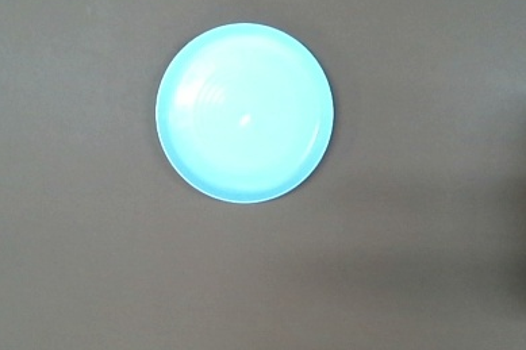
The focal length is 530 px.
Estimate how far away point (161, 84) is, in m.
0.549
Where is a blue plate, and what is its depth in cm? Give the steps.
Location: (245, 103)
Edges: (181, 50), (308, 176)
Size in the image = √((308 - 181)² + (176 - 50)²) = 179 px
Physical size ≈ 18.7 cm
Depth = focal length · physical size / size in the image = 530 · 18.7 / 179 = 55.4 cm
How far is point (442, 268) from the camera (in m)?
0.586
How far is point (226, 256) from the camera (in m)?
0.589
